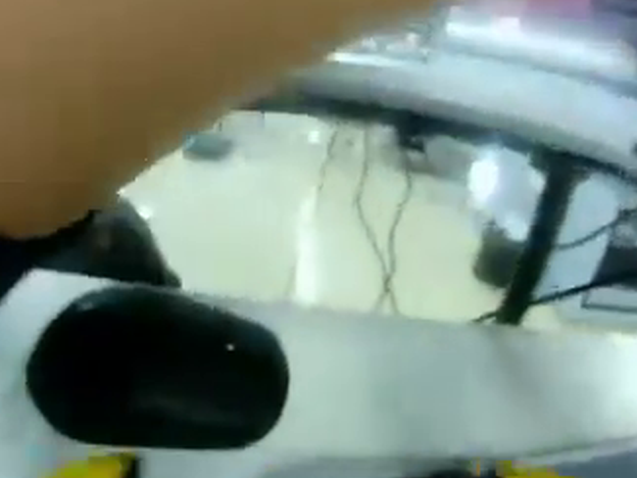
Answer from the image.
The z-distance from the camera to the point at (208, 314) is 148 millimetres.
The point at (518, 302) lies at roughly 407 millimetres from the camera.
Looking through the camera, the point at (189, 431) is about 123 millimetres away.
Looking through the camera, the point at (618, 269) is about 1643 millimetres away.
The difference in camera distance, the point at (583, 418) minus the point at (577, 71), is -67 millimetres.
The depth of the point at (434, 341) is 204 millimetres.
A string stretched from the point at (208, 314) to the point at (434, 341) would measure 117 millimetres.
